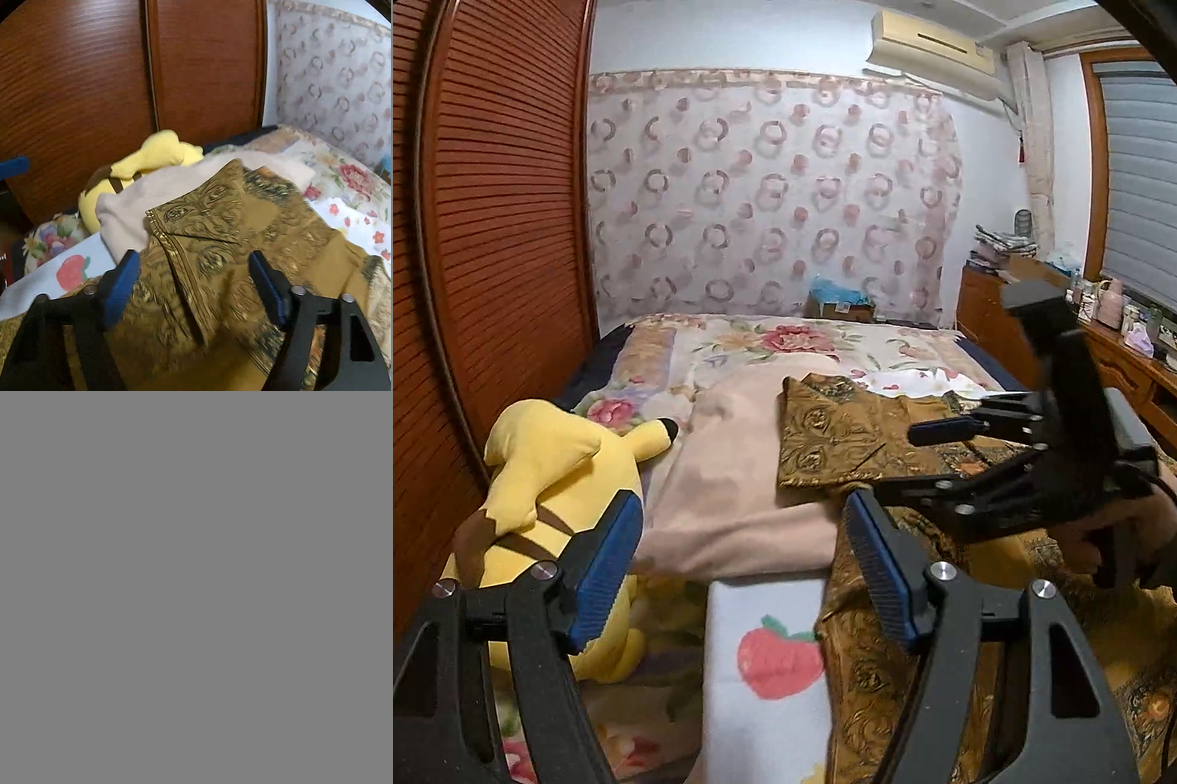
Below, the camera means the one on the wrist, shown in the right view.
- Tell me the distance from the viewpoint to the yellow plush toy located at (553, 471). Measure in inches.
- Somewhere near 14 in.
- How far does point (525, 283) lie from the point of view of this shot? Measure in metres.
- Estimated at 0.71 m.
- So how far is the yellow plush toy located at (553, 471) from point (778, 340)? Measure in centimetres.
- Roughly 101 cm.
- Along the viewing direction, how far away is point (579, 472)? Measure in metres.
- Looks like 0.40 m.
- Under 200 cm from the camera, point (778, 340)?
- yes
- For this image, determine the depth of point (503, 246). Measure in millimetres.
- Looks like 588 mm.
